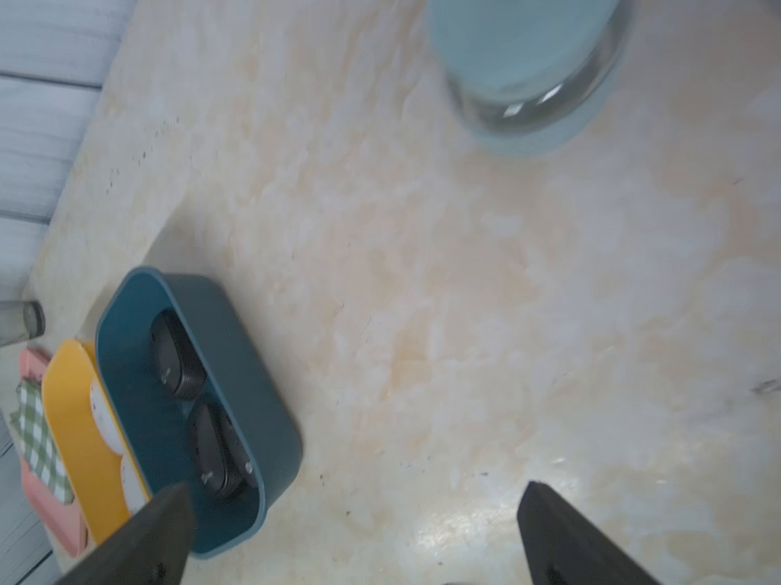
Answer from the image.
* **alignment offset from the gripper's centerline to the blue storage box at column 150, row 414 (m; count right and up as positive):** -0.22, -0.18
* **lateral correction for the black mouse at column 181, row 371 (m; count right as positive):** -0.18
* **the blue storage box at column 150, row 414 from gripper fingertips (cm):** 35
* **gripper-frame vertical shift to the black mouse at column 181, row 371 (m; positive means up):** -0.13
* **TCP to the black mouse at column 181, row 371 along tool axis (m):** 0.21
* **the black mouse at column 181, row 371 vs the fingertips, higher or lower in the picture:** higher
